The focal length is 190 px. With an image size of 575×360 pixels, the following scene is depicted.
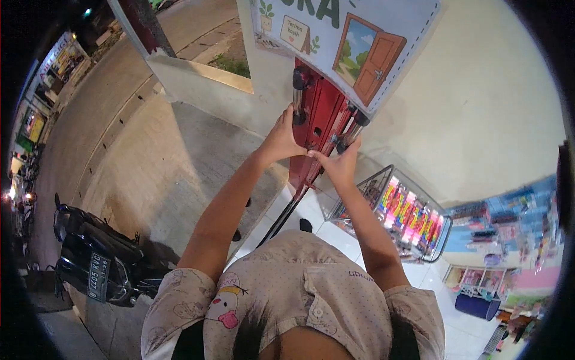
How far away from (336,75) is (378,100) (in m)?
0.071

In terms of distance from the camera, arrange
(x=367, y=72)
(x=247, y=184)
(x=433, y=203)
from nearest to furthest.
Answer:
(x=367, y=72) → (x=247, y=184) → (x=433, y=203)

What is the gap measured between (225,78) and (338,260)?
50.04 inches

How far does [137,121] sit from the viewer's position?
1.969 m

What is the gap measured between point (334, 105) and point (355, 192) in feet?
0.701

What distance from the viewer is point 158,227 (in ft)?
4.701

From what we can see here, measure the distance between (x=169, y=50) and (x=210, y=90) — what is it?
0.841 meters

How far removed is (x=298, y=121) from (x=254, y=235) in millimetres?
1082

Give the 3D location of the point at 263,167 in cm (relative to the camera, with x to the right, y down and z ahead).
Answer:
(-5.6, -4.3, 41.0)

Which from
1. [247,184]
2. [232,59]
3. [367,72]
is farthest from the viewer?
[232,59]

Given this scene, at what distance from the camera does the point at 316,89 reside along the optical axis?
0.282 metres

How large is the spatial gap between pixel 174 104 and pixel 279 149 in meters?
2.254

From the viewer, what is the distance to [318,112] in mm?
336

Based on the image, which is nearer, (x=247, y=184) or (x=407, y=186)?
(x=247, y=184)

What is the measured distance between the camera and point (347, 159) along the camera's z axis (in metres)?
0.400

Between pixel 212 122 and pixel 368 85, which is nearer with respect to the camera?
pixel 368 85

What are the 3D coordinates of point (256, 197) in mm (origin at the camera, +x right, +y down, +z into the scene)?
(-273, 93, 1522)

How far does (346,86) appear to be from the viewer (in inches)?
8.38

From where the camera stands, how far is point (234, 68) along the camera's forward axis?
2.289 m

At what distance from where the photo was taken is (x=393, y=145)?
0.706m

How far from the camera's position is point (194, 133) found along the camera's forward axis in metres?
1.681

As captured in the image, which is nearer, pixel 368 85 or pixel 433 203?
pixel 368 85

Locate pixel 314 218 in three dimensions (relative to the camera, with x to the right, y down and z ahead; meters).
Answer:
(0.192, 0.238, 1.342)
